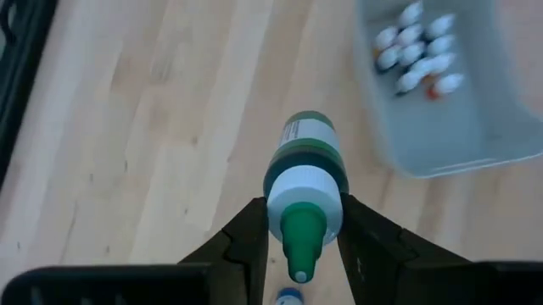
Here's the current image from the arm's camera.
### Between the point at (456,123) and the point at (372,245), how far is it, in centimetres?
31.1 cm

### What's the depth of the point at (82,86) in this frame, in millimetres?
364 mm

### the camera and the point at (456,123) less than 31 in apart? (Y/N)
Y

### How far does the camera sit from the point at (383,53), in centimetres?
30.8 cm

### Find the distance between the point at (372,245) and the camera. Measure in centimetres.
7.3 cm

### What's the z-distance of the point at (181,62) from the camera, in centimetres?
35.4 cm

